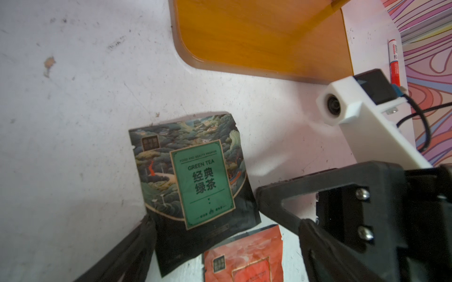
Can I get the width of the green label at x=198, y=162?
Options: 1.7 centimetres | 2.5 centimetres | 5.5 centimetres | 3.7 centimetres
3.7 centimetres
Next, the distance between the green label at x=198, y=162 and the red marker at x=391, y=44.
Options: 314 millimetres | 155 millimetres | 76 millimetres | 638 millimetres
638 millimetres
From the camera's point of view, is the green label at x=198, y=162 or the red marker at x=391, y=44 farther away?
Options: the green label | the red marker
the red marker
